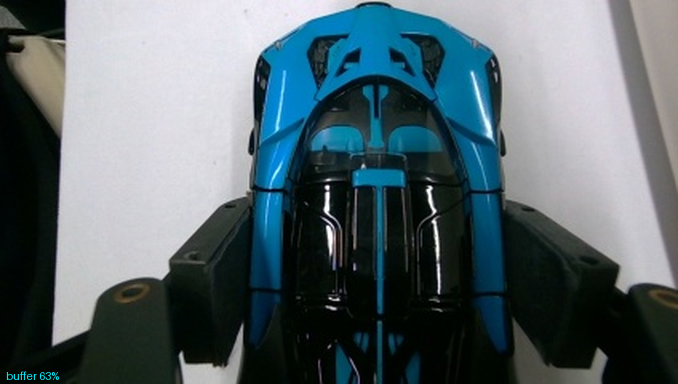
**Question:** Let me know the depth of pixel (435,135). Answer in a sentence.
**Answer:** It's roughly 78 millimetres from the lens.

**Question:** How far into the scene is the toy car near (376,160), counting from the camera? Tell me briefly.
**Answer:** Maybe 74 millimetres.

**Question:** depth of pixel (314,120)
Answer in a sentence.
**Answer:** Its depth is about 80 millimetres.

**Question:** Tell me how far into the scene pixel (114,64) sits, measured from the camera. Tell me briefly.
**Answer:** Roughly 123 millimetres.

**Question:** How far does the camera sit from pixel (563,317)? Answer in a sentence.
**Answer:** That's 61 millimetres.

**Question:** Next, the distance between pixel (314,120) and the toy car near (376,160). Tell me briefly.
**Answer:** 18 millimetres or so.

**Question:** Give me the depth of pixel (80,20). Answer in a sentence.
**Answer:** Its depth is about 127 millimetres.

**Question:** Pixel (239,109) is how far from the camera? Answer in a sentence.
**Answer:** The depth is 117 millimetres.

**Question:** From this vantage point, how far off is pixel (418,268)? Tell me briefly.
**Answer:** About 68 millimetres.

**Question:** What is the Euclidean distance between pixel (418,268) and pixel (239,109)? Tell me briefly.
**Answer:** Roughly 82 millimetres in a straight line.

